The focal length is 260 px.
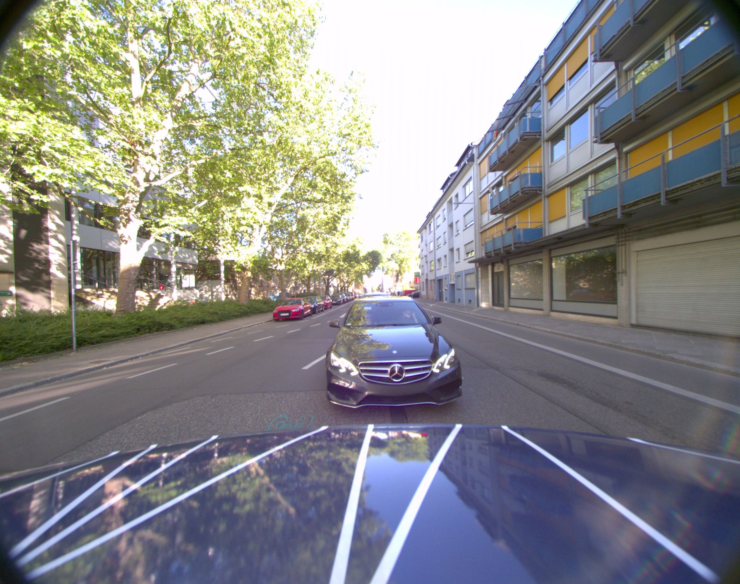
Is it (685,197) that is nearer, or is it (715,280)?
(685,197)

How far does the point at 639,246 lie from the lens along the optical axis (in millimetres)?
8528

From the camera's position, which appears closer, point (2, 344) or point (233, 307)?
point (2, 344)

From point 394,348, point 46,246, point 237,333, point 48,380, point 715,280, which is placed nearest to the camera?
point 394,348

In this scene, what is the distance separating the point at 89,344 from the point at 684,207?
16955mm

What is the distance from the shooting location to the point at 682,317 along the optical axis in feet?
24.3

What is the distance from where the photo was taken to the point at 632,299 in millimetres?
8791

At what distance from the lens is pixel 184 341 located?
998cm

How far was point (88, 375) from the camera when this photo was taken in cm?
609

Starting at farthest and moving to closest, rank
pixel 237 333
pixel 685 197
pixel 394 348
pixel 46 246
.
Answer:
pixel 46 246 → pixel 237 333 → pixel 685 197 → pixel 394 348

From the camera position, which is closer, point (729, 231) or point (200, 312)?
point (729, 231)

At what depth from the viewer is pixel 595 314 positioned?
407 inches

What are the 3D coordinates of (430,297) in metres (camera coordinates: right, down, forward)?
(9.33, 0.38, 41.35)

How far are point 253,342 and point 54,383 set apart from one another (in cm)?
480

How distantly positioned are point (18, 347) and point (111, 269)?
2143 cm

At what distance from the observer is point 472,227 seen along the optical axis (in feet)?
73.8

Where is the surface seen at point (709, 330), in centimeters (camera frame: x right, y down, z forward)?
(887, 94, 682)

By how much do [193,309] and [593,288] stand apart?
79.9ft

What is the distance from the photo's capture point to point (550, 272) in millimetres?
12819

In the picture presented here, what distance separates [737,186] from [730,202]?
171cm

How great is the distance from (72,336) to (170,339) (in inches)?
116

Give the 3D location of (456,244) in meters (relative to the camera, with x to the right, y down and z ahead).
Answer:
(8.84, -5.25, 27.04)

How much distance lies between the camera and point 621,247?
9.08 meters
